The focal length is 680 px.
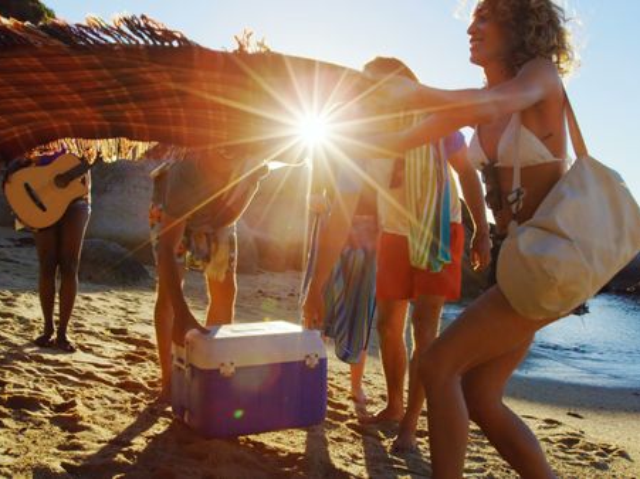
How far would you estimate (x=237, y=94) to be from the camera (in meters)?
2.13

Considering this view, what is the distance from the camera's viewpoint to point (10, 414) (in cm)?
320

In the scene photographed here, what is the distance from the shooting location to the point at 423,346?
3473mm

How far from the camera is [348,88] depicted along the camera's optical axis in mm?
1980

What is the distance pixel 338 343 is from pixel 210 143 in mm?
1909

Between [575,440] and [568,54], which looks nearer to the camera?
[568,54]

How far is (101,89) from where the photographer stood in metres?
2.11

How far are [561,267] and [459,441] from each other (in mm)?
640

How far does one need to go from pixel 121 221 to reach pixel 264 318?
19.4 feet

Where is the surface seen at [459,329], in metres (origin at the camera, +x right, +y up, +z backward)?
(0.42, -0.28, -2.11)

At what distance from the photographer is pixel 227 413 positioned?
3.04 m

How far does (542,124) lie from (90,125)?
150 centimetres

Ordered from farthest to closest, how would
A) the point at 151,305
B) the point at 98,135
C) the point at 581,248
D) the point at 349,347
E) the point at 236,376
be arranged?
the point at 151,305 > the point at 349,347 > the point at 236,376 > the point at 98,135 > the point at 581,248

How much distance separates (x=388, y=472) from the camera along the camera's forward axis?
3145 millimetres

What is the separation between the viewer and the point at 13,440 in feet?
9.51

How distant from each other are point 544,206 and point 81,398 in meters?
2.69

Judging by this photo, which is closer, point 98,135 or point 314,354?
point 98,135

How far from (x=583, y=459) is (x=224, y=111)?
2816 mm

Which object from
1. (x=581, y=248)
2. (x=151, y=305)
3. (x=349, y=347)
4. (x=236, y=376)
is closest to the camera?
(x=581, y=248)

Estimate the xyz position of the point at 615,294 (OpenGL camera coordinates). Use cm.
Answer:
(1296, -240, -3066)

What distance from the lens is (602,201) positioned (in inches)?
80.8

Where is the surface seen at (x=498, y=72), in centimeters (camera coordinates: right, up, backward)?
(59, 55, -229)
